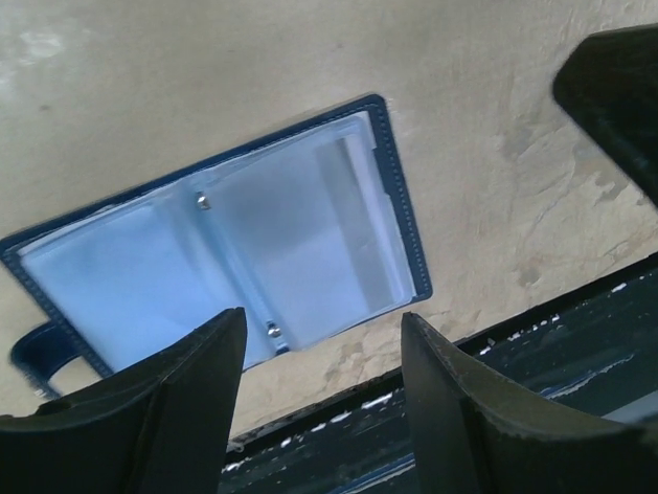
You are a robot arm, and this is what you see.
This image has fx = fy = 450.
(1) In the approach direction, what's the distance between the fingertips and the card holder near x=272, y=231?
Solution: Roughly 4.8 centimeters.
